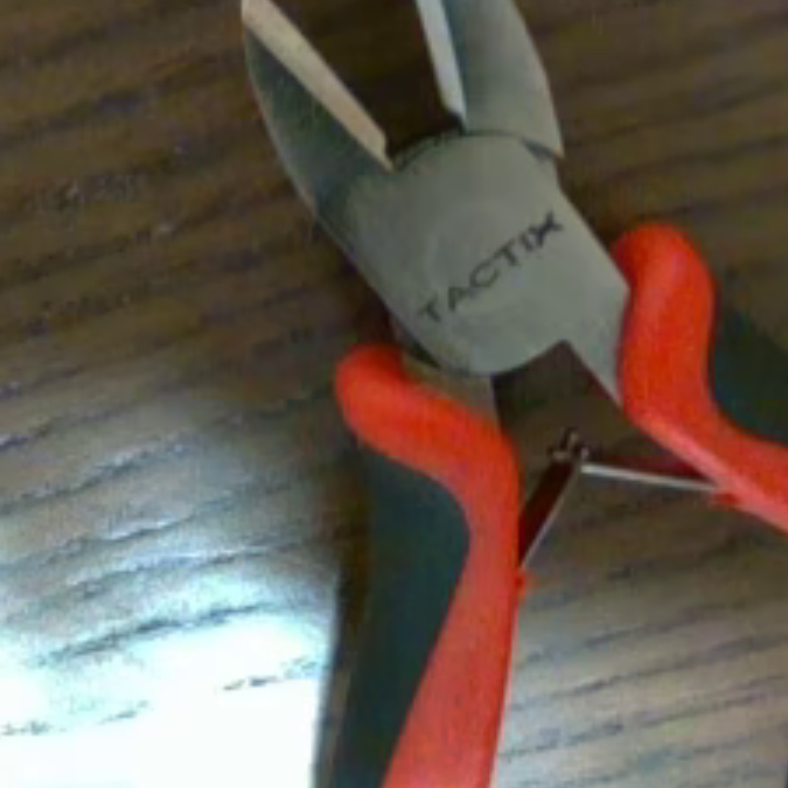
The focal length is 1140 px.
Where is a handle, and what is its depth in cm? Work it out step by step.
Pixel: (422, 716)
Endpoints: (346, 694), (500, 701)
Span in pixels = sqrt((500 - 346)^2 + (701 - 694)^2) = 154 px
Real span: about 1.2 cm
Distance from the camera = focal length * real span / span in pixels = 1140 * 1.2 / 154 = 8.9 cm
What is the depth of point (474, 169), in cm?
7.5
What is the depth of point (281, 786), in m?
0.096
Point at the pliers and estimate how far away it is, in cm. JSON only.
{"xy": [450, 218], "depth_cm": 7.6}
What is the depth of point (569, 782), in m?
0.096
